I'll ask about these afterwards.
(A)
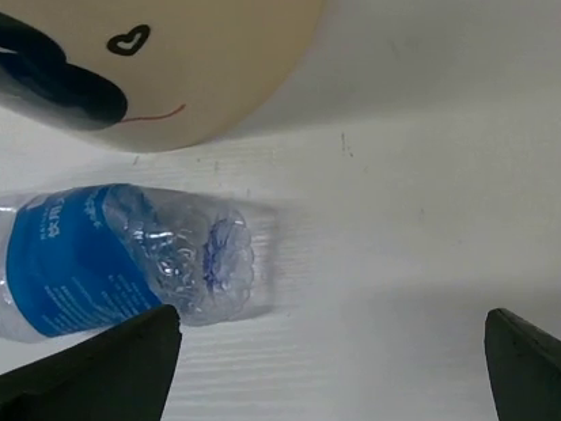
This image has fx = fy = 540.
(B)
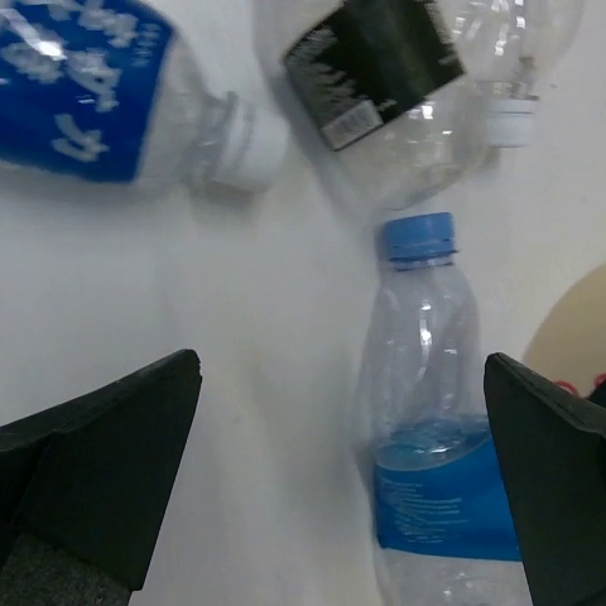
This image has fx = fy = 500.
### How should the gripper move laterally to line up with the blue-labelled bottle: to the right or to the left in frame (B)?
right

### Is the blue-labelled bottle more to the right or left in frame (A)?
left

